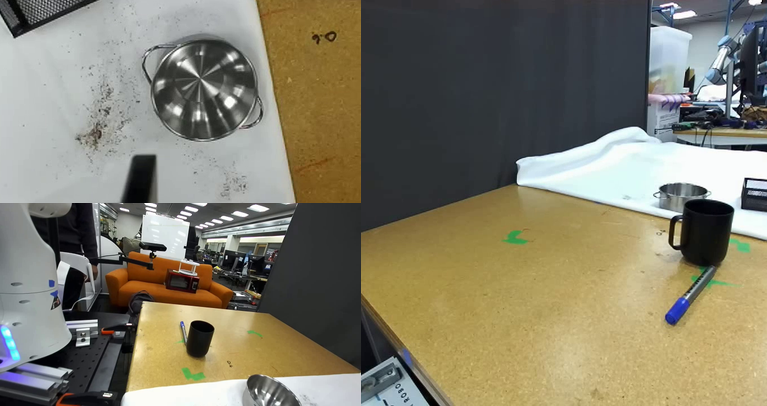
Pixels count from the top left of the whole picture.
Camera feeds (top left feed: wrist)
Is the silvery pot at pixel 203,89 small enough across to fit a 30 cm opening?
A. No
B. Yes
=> B. Yes
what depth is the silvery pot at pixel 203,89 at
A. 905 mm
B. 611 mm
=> B. 611 mm
